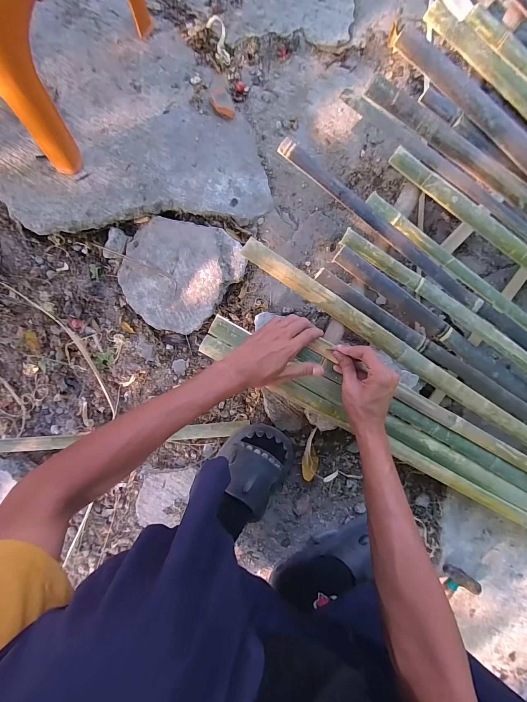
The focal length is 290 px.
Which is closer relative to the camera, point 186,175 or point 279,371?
point 279,371

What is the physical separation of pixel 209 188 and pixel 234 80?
213mm

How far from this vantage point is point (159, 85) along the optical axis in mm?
527

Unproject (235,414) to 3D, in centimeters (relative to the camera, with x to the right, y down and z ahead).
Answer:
(-5.7, 13.1, 60.4)

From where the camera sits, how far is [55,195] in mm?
492

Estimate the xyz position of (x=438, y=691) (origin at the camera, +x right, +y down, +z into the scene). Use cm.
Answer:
(17.1, 33.4, 28.7)

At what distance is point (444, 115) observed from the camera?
47.0cm

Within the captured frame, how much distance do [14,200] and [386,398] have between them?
67.4cm

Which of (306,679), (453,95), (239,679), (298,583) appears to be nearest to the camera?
(239,679)

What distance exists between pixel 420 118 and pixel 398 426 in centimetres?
51.4

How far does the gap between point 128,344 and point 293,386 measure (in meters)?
0.327

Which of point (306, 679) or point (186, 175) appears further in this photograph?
point (186, 175)

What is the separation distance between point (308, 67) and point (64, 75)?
0.428 metres

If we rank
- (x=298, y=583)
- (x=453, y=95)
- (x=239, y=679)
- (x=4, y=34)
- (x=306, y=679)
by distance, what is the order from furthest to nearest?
(x=298, y=583), (x=453, y=95), (x=4, y=34), (x=306, y=679), (x=239, y=679)

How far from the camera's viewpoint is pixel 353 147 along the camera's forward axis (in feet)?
1.848

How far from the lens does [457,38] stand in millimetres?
460

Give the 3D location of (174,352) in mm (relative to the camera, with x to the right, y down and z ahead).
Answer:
(-174, 4, 575)

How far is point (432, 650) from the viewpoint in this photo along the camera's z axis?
12.16 inches

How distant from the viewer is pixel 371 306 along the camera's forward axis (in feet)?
1.654

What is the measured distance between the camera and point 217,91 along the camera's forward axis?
1.778 feet

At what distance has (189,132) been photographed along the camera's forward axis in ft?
1.761

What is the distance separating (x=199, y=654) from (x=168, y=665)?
0.080 feet

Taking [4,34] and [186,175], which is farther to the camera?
[186,175]
